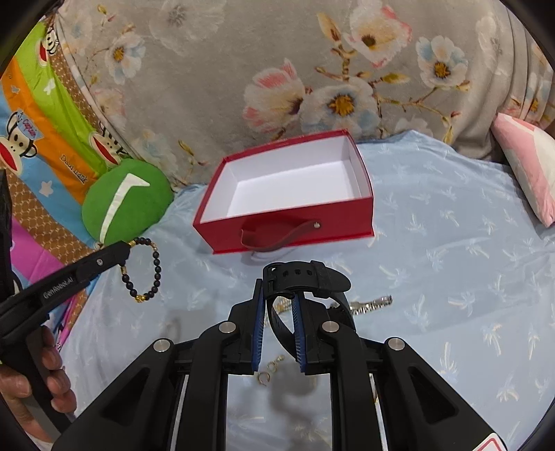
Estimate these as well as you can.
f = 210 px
The distance between the lens and the gold earring @ <265, 376> is 23 cm.
The black watch @ <309, 278> appears at a camera distance of 11 cm.
Of the sheet @ <407, 325> and the point at <125, 119>, the camera is farther from the point at <125, 119>.
The point at <196, 121> is at a depth of 53 cm.
Between the point at <188, 223> and the gold earring @ <265, 376>, the distance is 46 cm.
Of the point at <269, 186> and the point at <364, 281>, the one farther from the camera is the point at <269, 186>.
